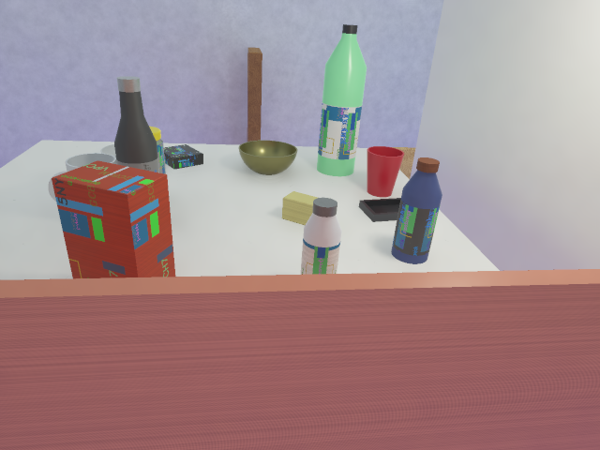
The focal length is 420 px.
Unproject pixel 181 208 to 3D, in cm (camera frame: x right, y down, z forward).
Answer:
(-21.3, -3.0, 76.1)

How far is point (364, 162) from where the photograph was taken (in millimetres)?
1066

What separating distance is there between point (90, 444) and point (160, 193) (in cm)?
24.5

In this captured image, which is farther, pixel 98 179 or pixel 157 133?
pixel 157 133

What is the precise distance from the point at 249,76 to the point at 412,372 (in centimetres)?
248.7

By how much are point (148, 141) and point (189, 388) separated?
415 millimetres

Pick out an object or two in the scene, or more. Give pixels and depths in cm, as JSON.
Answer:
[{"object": "bottle", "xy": [341, 106], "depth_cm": 89.2}, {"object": "box", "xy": [115, 221], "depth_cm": 43.2}, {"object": "cup", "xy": [382, 170], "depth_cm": 83.4}]

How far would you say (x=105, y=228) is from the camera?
0.441 metres

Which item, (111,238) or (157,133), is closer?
(111,238)

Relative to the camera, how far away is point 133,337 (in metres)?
0.291

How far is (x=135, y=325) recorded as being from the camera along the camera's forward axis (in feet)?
0.939

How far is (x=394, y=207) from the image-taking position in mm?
817

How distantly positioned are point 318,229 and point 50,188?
460 mm

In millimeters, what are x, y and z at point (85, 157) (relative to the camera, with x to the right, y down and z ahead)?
(-379, -120, 749)

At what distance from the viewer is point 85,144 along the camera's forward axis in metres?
1.054

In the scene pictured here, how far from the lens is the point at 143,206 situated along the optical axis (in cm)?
44.0

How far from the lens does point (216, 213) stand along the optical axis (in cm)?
75.3

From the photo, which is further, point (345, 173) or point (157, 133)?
point (345, 173)
